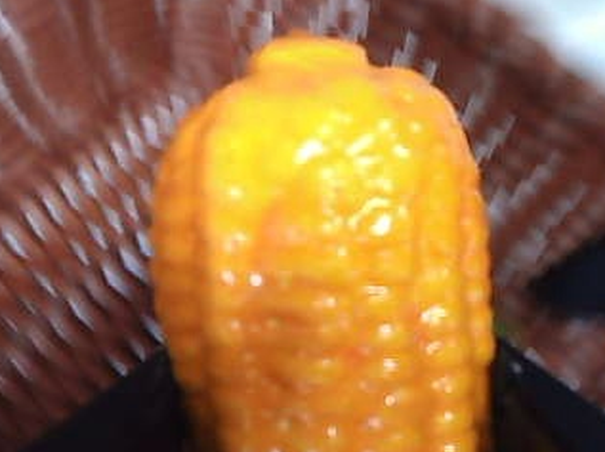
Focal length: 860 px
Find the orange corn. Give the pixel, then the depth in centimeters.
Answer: (323, 348), 10.9 cm
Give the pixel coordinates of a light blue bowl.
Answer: I can't find the light blue bowl in this picture.
